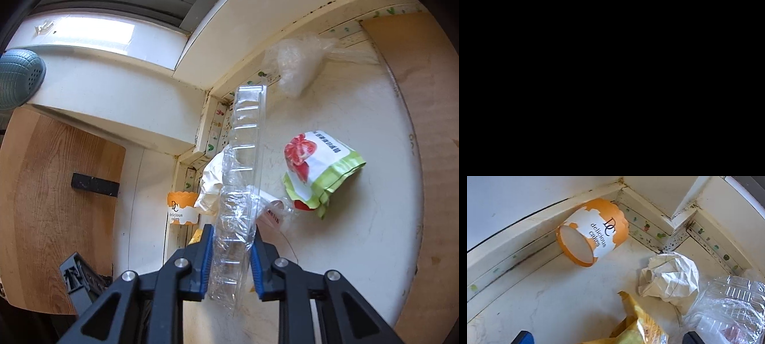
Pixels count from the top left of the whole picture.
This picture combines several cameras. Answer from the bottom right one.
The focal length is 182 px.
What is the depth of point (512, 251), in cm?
14.7
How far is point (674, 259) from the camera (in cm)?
17.7
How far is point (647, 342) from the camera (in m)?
0.114
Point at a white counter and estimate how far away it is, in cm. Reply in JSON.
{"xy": [554, 306], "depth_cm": 15.7}
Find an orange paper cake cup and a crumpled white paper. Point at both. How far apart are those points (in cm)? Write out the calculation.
Orange paper cake cup: at (592, 235), depth ~ 14.9 cm
Crumpled white paper: at (668, 274), depth ~ 16.5 cm
Difference across the image ~ 7.7 cm
Depth difference = 16.5 - 14.9 = 1.6 cm
Distance = sqrt(difference across the image**2 + depth difference**2) = sqrt(7.7**2 + 1.6**2) = 7.9 cm
